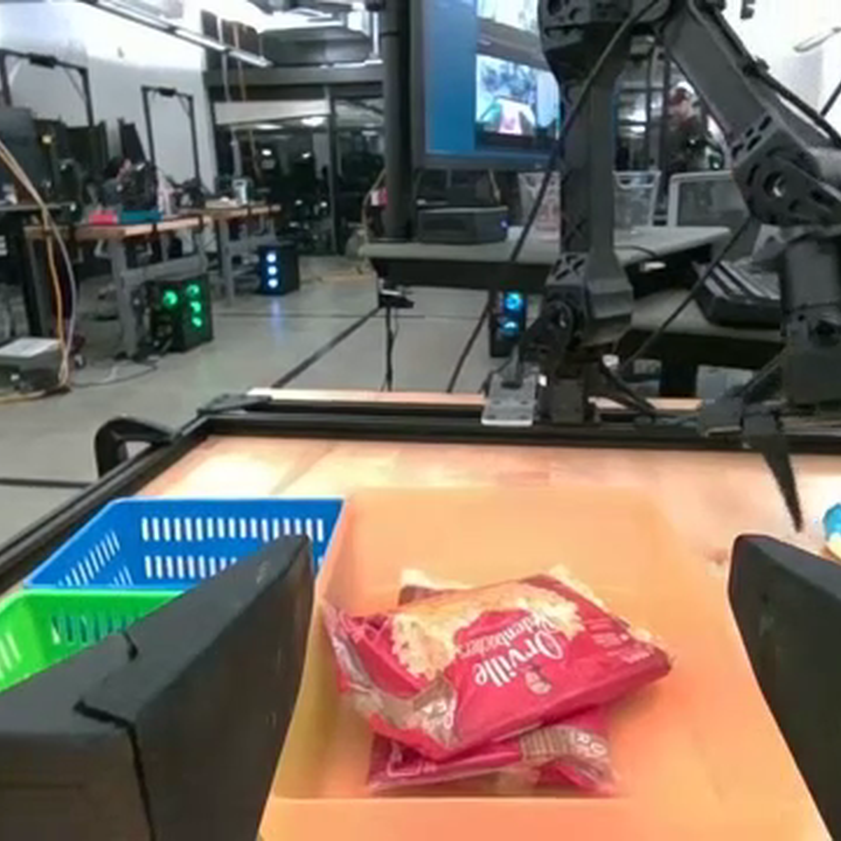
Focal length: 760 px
> Move the jaws to point at the orange tray at (711,783): how far each way?
right by 10.2 centimeters and down by 19.9 centimeters
